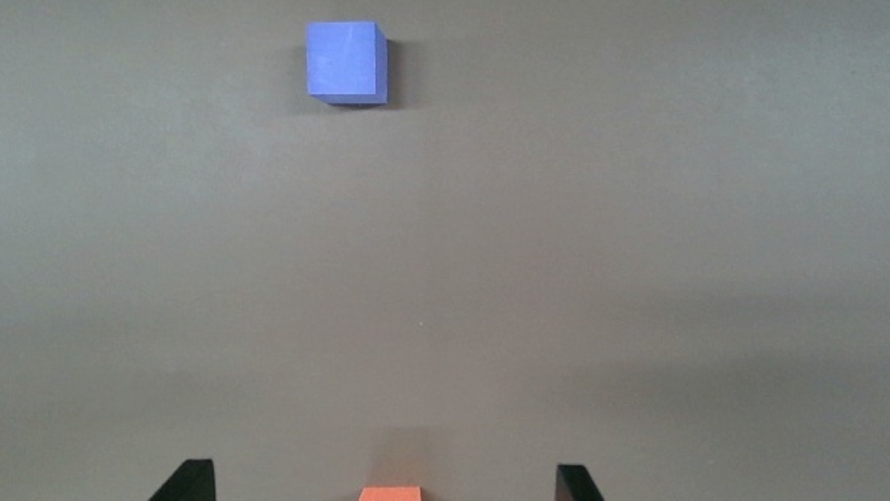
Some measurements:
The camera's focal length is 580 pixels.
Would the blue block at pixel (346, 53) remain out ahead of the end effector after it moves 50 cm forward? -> no
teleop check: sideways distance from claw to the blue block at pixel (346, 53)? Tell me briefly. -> That's 5.6 cm to the left.
